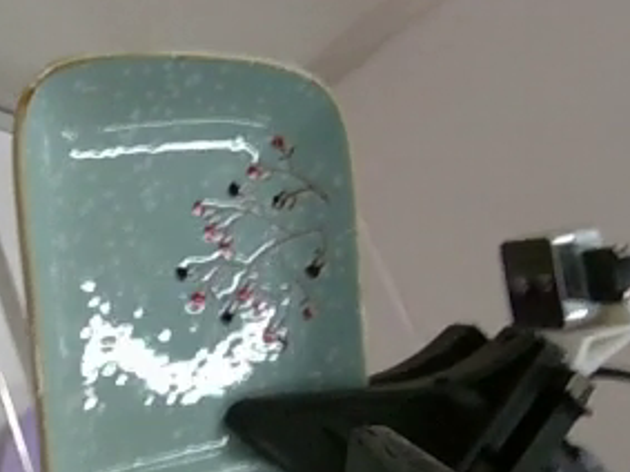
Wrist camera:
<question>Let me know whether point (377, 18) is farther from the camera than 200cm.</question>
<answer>no</answer>
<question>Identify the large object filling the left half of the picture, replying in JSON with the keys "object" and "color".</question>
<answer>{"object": "plate", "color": "pale blue-green"}</answer>
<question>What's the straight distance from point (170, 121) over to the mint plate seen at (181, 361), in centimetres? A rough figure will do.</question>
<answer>8</answer>
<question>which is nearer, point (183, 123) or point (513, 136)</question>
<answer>point (183, 123)</answer>
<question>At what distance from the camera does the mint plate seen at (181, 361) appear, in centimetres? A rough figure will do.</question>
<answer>30</answer>
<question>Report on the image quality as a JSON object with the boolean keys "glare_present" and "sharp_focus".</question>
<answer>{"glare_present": true, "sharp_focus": false}</answer>
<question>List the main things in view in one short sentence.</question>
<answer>A glazed plate with a berry-branch design, black gripper fingers, a small black and silver device, and a pale wall are in view.</answer>
